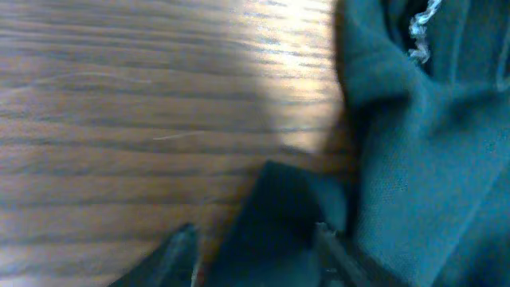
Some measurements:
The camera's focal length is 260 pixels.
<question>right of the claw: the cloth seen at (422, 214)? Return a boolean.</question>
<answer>True</answer>
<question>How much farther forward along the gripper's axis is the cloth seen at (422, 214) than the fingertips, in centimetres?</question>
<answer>0.6</answer>
